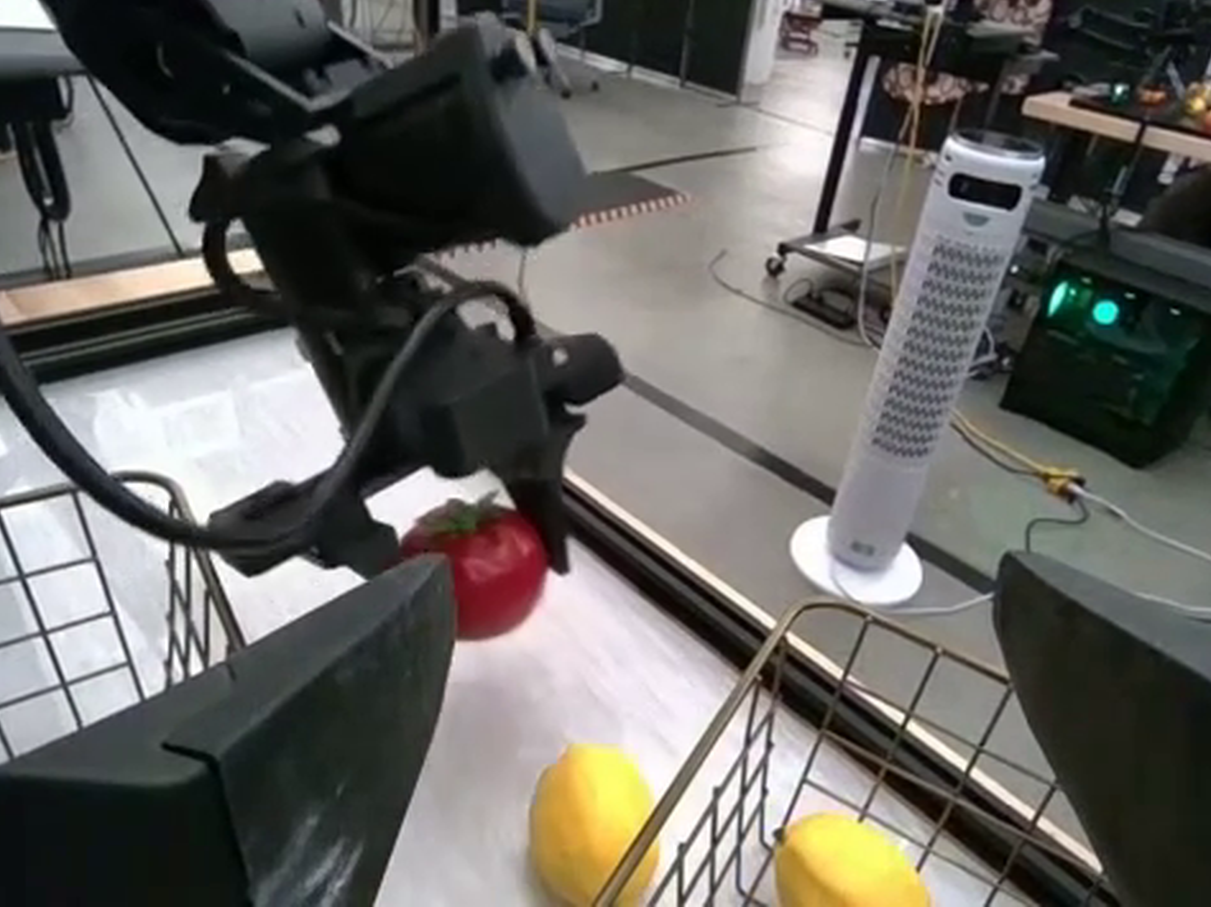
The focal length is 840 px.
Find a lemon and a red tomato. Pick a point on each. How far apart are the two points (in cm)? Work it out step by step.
Lemon: at (839, 864), depth ≈ 30.0 cm
Red tomato: at (481, 535), depth ≈ 38.4 cm
Offset across the image ≈ 18.3 cm
Depth offset = 38.4 - 30.0 = 8.4 cm
Total distance = √(offset across the image² + depth offset²) = √(18.3² + 8.4²) = 20.1 cm
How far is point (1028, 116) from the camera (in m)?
2.510
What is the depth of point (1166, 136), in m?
2.248
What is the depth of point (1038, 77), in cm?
270.9
